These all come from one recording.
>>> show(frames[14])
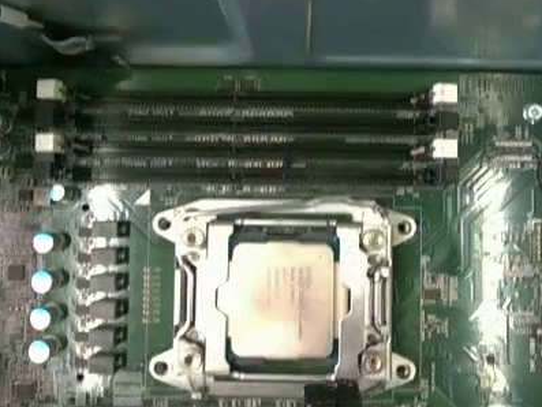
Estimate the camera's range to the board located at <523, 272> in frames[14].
0.208 m.
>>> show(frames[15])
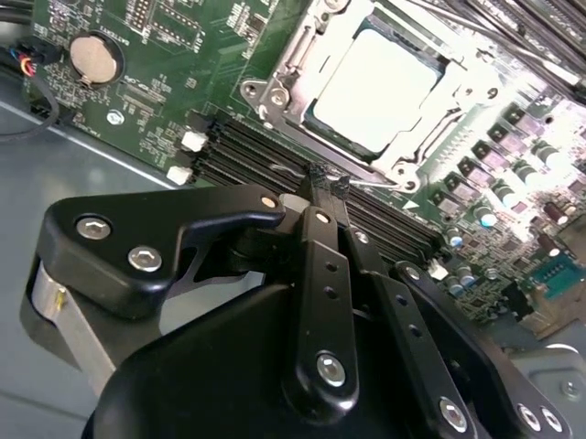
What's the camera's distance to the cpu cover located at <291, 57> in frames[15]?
0.154 m.
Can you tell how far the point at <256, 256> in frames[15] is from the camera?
Its depth is about 0.110 m.
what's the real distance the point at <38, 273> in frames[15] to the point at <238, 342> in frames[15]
Estimated: 0.044 m.
